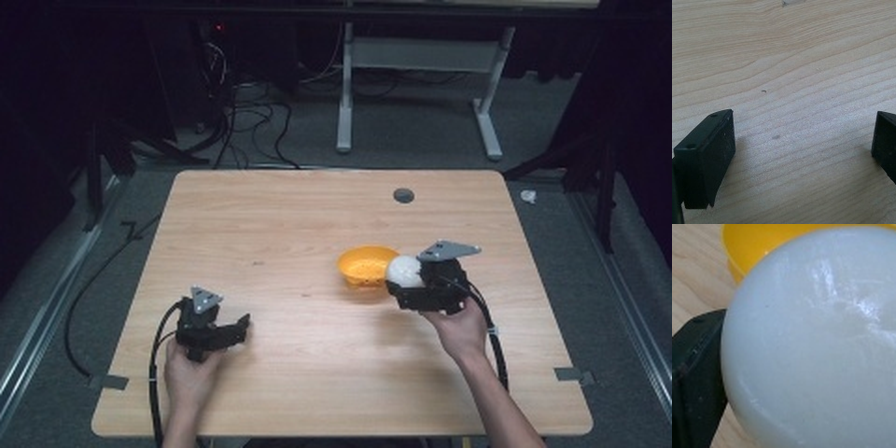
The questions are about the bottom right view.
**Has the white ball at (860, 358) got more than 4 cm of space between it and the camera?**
yep

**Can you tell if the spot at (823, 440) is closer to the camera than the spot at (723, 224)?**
yep

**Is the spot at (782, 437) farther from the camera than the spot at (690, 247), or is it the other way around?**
the spot at (690, 247)

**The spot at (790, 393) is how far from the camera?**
7.3 cm

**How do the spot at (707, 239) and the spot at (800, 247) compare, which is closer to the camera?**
the spot at (800, 247)

